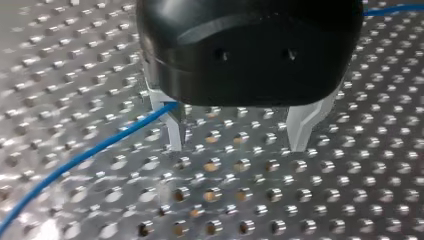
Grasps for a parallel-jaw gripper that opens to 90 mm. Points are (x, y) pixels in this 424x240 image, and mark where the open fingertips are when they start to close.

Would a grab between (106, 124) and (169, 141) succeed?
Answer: Yes

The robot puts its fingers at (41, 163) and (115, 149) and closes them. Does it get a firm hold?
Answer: No

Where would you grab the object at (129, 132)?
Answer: [[125, 101], [146, 175]]

